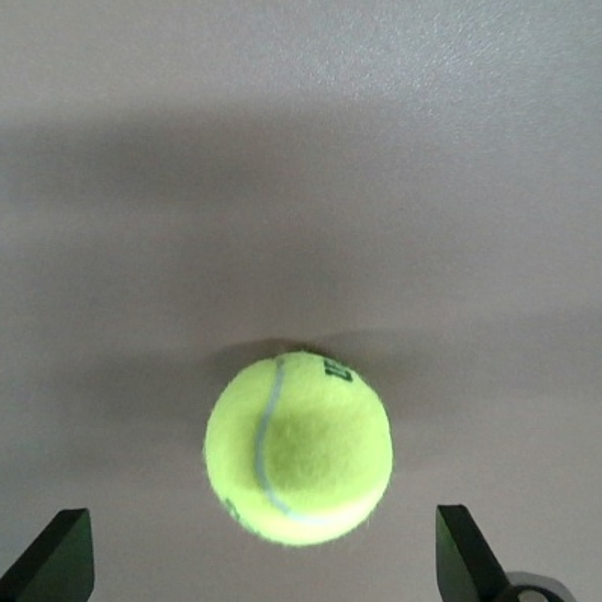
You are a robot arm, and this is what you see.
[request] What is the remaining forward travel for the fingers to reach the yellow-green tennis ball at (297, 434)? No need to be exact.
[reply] Around 0.03 m.
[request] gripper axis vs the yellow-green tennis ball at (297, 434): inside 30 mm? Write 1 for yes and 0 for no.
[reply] 1
